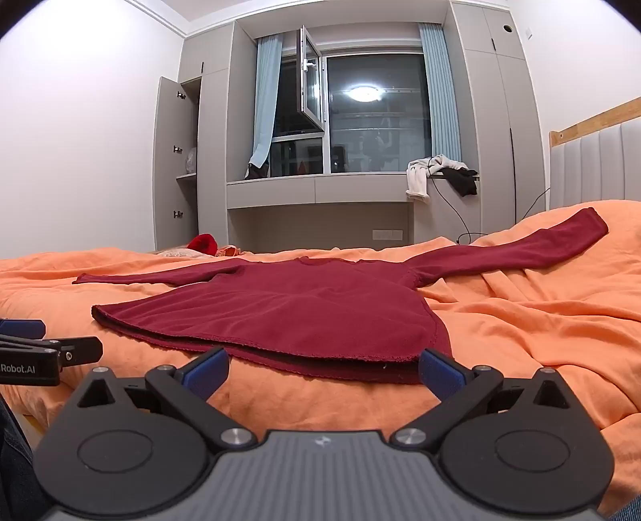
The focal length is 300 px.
1. Could you check which is nearer to the camera, the spot at pixel (427, 258) or the spot at pixel (154, 162)?
the spot at pixel (427, 258)
2. depth of the spot at pixel (277, 139) relative to the spot at pixel (445, 84), how much more
0.63 m
3. What's the length of the vector from the spot at pixel (427, 258) to the spot at pixel (275, 114)?
2.58 m
4. What's the z-distance of the spot at pixel (156, 85) from the camera?
1.82 m
5. How far from the camera would you say the spot at pixel (288, 178) is?
2.03 m
6. Could you work out the distance between the spot at pixel (445, 84) and the spot at pixel (288, 178)?
1.60 m
7. How far back from the lens is the spot at pixel (275, 114)?
2.52 m
8. Could you work out the distance between the spot at pixel (156, 85) and the spot at pixel (277, 139)?
1.29 m
